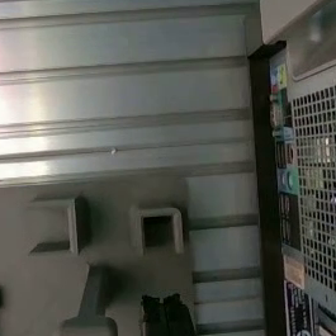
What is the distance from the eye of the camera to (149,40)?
37.1 cm

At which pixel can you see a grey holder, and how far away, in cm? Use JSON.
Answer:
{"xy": [25, 287], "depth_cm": 36.1}

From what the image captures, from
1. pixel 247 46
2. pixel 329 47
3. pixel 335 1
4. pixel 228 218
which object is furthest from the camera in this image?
pixel 228 218

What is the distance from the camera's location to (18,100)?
36.4 centimetres

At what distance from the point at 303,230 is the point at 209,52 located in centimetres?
14.6

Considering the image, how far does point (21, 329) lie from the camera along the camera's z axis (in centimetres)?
36.2

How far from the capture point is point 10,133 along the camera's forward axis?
0.364 metres

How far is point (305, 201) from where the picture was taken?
315mm

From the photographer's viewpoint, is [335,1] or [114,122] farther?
[114,122]

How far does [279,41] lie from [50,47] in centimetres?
16.4

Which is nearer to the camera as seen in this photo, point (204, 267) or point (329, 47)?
point (329, 47)

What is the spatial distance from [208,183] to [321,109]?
120 millimetres

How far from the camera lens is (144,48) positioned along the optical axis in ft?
1.218

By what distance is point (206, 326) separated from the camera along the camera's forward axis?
1.246 feet

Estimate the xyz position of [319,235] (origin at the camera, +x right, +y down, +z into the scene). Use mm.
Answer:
(87, 39, 299)

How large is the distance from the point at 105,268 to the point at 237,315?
0.105 m

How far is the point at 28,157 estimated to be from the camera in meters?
0.366

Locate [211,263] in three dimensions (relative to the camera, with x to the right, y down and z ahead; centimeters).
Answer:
(3.2, 7.1, 38.0)
